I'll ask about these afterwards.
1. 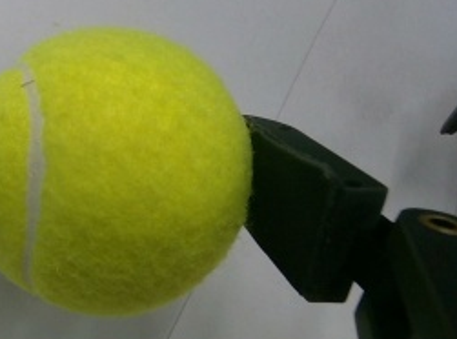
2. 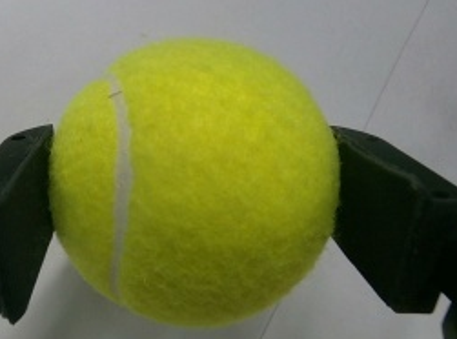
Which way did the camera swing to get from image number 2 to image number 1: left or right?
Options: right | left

right

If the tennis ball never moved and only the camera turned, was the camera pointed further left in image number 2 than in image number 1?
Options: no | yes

yes

